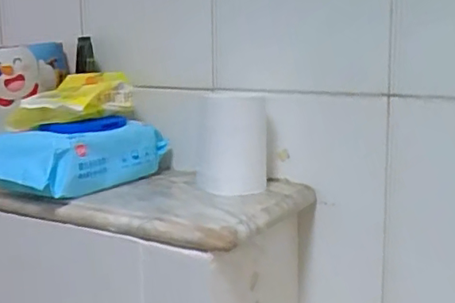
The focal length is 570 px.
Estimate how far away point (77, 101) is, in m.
0.600
